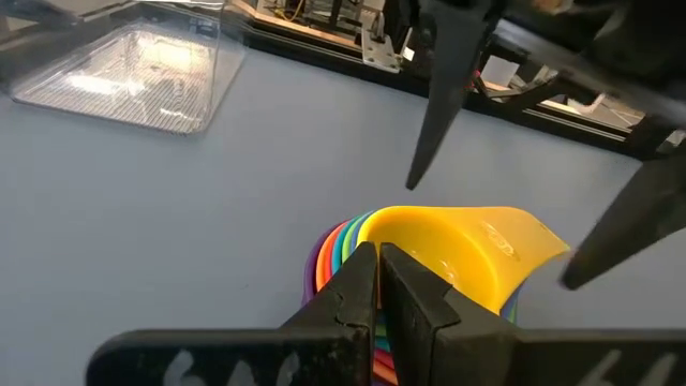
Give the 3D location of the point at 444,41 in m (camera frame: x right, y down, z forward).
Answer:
(0.040, -0.063, 0.140)

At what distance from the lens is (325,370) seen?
0.118 ft

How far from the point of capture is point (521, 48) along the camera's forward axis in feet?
0.463

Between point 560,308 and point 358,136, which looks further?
point 358,136

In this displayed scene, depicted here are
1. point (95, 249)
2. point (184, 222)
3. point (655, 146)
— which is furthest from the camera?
point (655, 146)

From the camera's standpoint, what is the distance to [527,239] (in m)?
0.148

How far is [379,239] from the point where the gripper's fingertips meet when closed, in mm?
20

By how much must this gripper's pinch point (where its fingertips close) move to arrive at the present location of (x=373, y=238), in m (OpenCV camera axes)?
(0.000, -0.004, 0.017)

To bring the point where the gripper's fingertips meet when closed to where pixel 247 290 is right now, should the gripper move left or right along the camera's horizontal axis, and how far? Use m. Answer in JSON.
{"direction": "left", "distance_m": 0.061}

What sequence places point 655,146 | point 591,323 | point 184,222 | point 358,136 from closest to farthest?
point 184,222
point 591,323
point 358,136
point 655,146

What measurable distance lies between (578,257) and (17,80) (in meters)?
0.358

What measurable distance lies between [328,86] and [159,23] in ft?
0.698

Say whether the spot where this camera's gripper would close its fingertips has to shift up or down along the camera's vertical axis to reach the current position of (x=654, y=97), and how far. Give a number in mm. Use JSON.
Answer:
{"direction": "up", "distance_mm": 56}

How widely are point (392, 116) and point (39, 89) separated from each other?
1.028 ft

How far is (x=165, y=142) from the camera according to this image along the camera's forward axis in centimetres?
25.0

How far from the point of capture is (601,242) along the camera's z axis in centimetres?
13.7

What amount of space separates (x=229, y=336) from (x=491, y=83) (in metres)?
0.606

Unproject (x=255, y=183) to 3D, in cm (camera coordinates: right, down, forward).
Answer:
(-6.3, -0.9, 24.2)

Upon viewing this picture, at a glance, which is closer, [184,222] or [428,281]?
[428,281]

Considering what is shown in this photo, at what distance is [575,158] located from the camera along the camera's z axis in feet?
1.505

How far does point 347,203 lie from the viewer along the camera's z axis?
0.255 m

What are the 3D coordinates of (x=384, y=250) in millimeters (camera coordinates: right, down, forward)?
(11, 15, 98)

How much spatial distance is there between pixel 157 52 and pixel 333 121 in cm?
19.4

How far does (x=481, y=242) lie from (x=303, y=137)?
0.208 m

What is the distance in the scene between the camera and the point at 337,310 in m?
0.064

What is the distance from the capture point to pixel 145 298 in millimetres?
160
